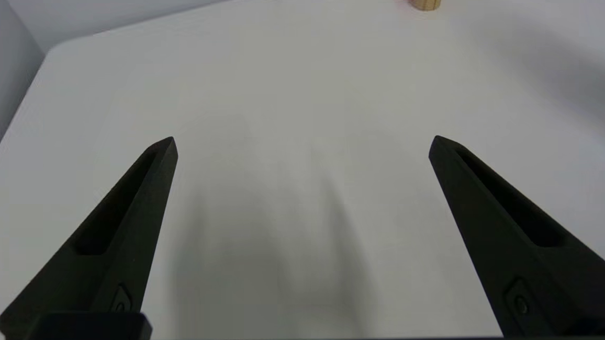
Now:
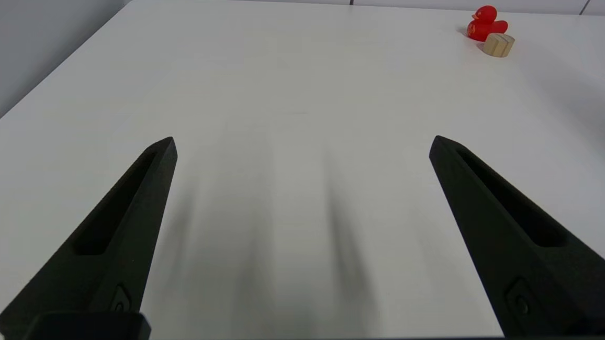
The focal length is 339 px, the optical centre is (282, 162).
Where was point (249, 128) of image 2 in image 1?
[202, 172]
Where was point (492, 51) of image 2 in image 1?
[423, 5]
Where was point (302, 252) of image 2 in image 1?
[282, 300]
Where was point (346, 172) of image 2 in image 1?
[306, 195]
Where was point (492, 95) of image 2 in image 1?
[432, 59]
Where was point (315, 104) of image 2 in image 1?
[261, 123]
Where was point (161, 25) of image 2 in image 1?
[87, 72]
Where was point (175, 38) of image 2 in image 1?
[105, 85]
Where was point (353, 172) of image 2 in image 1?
[313, 193]
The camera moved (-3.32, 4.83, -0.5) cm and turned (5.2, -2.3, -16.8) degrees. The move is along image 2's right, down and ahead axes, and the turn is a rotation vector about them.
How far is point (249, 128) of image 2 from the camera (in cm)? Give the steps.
Match in image 1: (202, 172)
Lens distortion: small
With the camera's turn undone = (202, 172) rotated by (-5.2, 2.3, 16.8) degrees = (212, 181)
Disparity in y = 181 - 128 = 53 px
Pixels from centre = 181 - 162 = 19 px
Depth = (focal length * move down - pixels from centre * move ahead) / disparity = (339 * 4.83 - 19 * (-0.5)) / 53 = (1637.37 - (-9.5)) / 53 = 1646.87 / 53 = 31.1 cm
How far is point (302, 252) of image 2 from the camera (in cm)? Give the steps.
Match in image 1: (282, 300)
Lens distortion: small
With the camera's turn undone = (282, 300) rotated by (-5.2, 2.3, 16.8) degrees = (250, 332)
Disparity in y = 332 - 252 = 80 px
Pixels from centre = 332 - 162 = 170 px
Depth = (focal length * move down - pixels from centre * move ahead) / disparity = (339 * 4.83 - 170 * (-0.5)) / 80 = (1637.37 - (-85)) / 80 = 1722.37 / 80 = 21.5 cm
